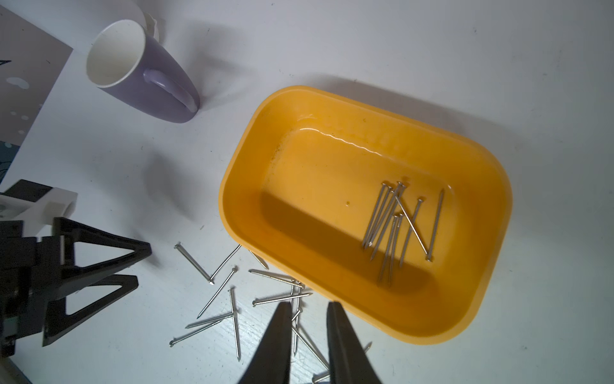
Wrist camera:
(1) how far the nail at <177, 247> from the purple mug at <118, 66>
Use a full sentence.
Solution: Taking depth into account, the nail at <177, 247> and the purple mug at <118, 66> are 0.221m apart.
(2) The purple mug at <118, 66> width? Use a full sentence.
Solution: Measured across, the purple mug at <118, 66> comes to 0.074m.
